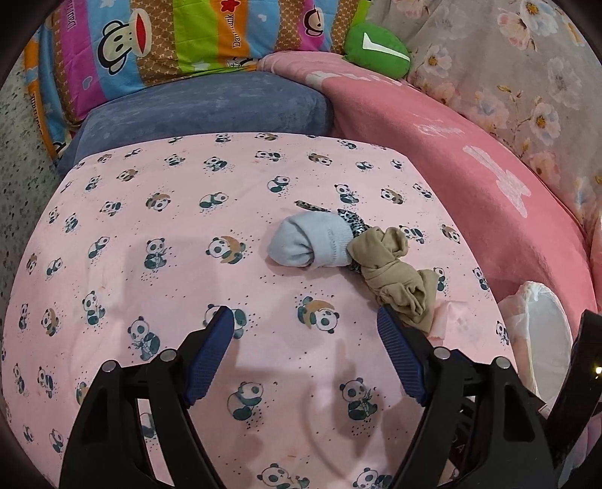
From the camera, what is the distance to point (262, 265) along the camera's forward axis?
20.0cm

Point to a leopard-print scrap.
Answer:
[354,226]

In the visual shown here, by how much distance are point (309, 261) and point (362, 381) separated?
0.105 metres

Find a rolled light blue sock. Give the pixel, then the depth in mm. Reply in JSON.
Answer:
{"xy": [312, 245], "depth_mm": 173}

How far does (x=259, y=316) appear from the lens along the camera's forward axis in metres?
0.173

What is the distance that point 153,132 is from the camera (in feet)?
1.139

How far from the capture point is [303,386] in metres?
0.146

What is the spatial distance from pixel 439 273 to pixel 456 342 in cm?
8.3

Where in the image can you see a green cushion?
(376,47)

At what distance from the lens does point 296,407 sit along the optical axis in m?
0.136

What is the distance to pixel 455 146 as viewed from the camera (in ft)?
1.294

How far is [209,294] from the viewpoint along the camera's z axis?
17.5 cm

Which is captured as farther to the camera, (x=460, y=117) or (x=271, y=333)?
(x=460, y=117)

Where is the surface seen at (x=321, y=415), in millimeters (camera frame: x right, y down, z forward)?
(11, 121, 134)

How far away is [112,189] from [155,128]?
8.17 inches

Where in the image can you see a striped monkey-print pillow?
(169, 41)

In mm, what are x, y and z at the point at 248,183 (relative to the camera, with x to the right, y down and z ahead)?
(-68, -74, 259)

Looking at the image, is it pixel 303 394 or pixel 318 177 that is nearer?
pixel 303 394

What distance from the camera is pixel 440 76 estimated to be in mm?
717

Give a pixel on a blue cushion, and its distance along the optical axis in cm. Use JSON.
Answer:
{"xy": [207, 105], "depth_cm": 42.3}

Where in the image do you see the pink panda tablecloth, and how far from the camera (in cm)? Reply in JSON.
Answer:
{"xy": [151, 226], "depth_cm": 20.2}

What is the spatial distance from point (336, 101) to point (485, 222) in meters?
0.493

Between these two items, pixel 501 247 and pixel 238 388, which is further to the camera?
pixel 501 247
